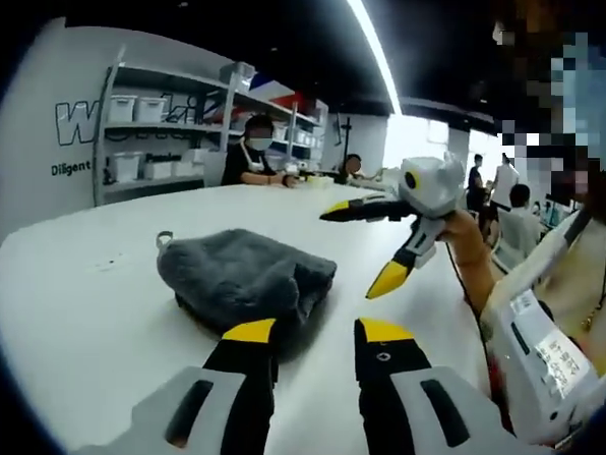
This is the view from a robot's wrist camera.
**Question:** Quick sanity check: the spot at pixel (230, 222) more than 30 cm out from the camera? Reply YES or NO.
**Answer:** YES

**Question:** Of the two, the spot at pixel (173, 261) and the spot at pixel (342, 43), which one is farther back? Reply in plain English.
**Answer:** When the spot at pixel (173, 261) and the spot at pixel (342, 43) are compared by camera distance, the farther is the spot at pixel (342, 43).

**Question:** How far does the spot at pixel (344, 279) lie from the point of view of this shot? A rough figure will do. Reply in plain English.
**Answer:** In this image, the depth of the spot at pixel (344, 279) is roughly 35 cm.

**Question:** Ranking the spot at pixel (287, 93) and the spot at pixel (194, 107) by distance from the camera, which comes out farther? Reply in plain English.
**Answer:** Of the spot at pixel (287, 93) and the spot at pixel (194, 107), the more distant from the viewpoint is the spot at pixel (287, 93).

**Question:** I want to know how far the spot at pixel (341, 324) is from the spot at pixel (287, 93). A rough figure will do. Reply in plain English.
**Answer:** Between the spot at pixel (341, 324) and the spot at pixel (287, 93), the distance is 482 cm.

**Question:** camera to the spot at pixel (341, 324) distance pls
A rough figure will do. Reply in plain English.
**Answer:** The camera is separated from the spot at pixel (341, 324) by 25 cm.

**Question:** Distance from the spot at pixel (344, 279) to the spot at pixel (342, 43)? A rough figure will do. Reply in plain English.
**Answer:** A string stretched from the spot at pixel (342, 43) to the spot at pixel (344, 279) would measure 341 cm.

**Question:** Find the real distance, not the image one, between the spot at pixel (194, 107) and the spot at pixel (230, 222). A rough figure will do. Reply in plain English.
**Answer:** The 3D distance between the spot at pixel (194, 107) and the spot at pixel (230, 222) comes to 272 cm.

